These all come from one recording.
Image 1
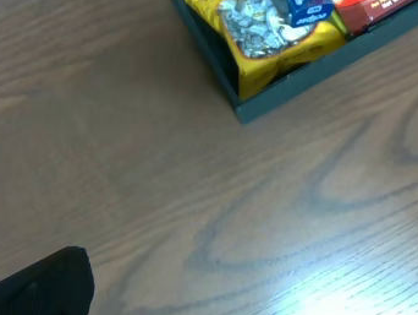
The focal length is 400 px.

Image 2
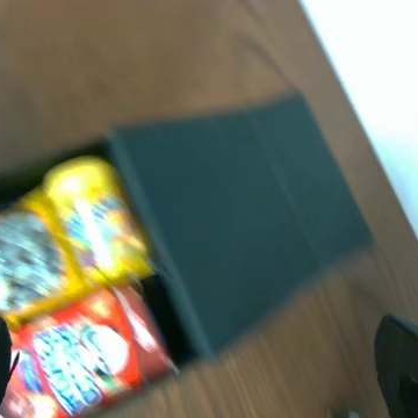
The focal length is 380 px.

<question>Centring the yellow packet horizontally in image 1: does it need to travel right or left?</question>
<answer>left</answer>
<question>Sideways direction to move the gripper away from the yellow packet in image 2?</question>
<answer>right</answer>
